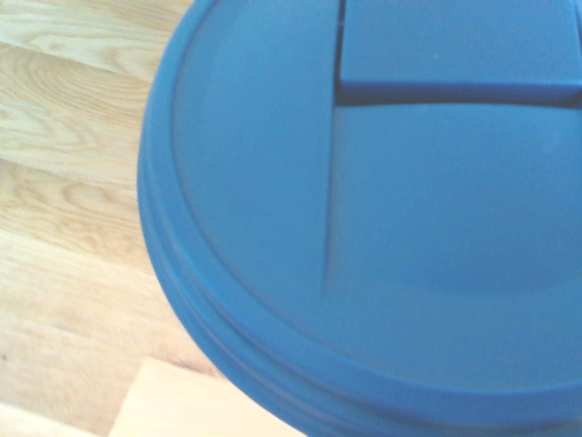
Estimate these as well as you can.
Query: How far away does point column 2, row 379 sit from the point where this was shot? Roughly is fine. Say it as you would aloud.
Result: Thirty-two centimetres
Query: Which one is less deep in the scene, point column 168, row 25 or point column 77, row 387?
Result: Point column 77, row 387
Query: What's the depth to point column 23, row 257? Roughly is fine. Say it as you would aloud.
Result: Thirty-six centimetres
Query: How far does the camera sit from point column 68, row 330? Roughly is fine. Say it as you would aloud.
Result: Thirty-four centimetres
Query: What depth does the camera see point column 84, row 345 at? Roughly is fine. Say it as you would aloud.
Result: Thirty-three centimetres
